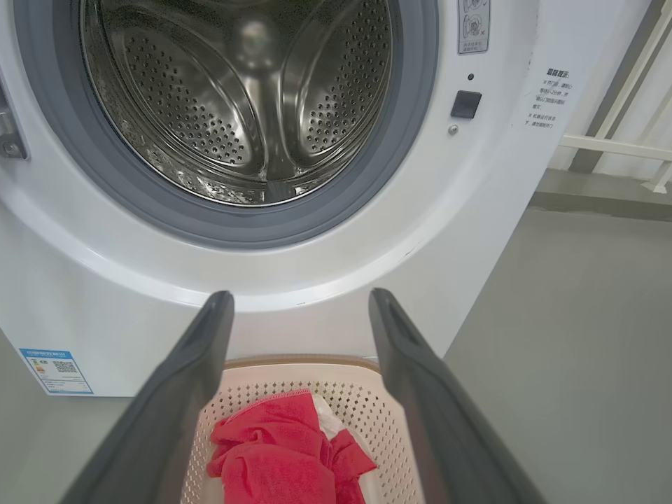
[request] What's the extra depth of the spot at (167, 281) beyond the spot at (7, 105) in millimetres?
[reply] 133 millimetres
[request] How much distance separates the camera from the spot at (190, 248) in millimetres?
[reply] 353 millimetres
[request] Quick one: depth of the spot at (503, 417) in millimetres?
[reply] 576 millimetres
